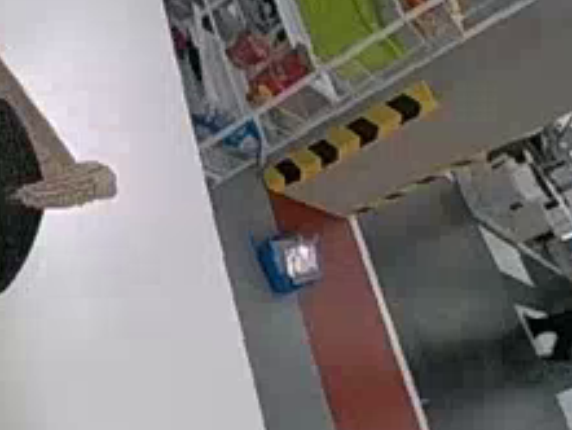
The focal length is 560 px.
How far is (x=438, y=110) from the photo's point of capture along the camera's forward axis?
2308mm

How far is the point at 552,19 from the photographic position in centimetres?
198.9

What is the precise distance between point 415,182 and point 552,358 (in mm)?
4738

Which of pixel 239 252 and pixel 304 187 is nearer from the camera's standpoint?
pixel 239 252

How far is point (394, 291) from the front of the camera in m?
3.40

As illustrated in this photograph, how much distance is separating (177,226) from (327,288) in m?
2.23

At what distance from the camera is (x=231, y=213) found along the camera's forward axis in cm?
219.8

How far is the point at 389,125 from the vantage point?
7.443 feet

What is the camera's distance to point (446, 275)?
4.54 m

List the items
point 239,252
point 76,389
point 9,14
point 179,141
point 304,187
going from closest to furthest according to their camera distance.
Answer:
point 76,389 → point 9,14 → point 179,141 → point 239,252 → point 304,187

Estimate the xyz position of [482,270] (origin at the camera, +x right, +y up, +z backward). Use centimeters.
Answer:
(190.2, -53.8, -572.6)

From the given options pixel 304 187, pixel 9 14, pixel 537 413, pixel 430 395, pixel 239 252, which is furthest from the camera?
pixel 537 413

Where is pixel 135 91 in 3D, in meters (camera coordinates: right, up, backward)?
(-0.147, 0.120, -0.533)

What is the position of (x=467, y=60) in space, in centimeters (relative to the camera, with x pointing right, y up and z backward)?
(66.3, 57.2, -212.5)

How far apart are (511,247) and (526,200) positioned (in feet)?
2.21

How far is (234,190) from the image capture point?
2.28 meters

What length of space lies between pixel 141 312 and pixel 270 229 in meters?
2.00

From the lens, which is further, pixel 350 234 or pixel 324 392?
pixel 350 234

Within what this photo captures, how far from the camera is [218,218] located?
2093 millimetres

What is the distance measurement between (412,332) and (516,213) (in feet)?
17.95

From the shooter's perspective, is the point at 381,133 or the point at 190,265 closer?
the point at 190,265

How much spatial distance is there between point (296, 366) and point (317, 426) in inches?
8.64

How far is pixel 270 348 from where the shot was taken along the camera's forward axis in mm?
2035
